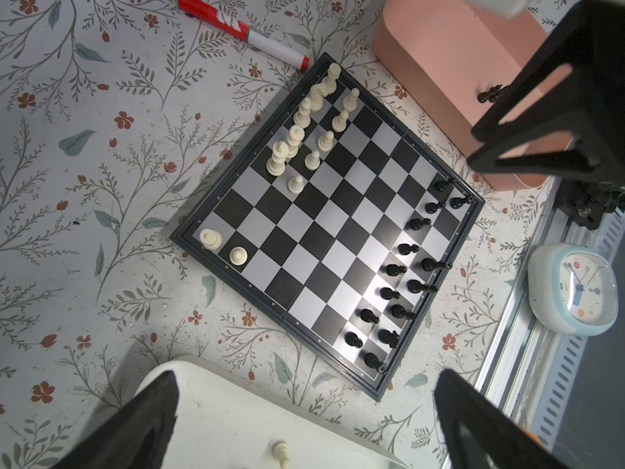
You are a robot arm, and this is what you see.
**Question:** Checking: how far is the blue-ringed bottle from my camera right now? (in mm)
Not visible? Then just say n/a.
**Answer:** n/a

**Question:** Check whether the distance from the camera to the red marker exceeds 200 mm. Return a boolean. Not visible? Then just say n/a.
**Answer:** true

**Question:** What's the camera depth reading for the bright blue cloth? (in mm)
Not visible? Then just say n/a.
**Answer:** n/a

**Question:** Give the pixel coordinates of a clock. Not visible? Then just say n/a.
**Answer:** (572, 288)

